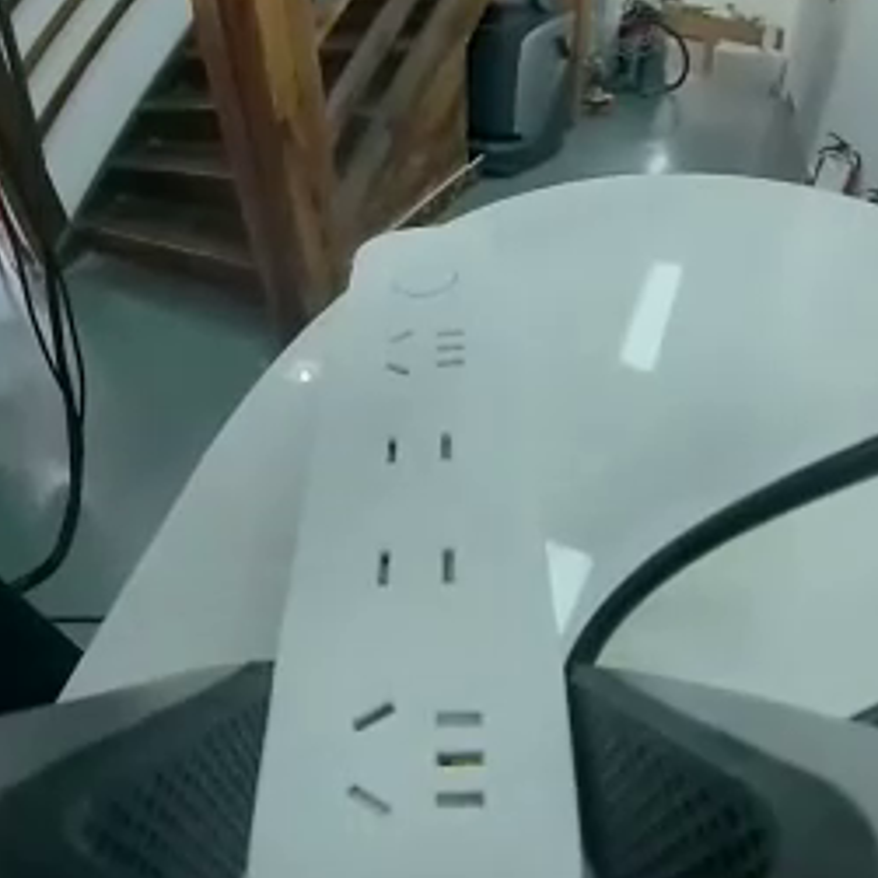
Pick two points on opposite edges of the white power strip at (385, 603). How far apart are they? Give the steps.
Real span ≈ 5.2 cm
Endpoints: (288, 603), (550, 603)
Apparent span = 550 - 288 = 262 px
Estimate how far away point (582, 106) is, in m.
2.65
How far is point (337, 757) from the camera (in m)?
0.08
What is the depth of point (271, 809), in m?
0.08
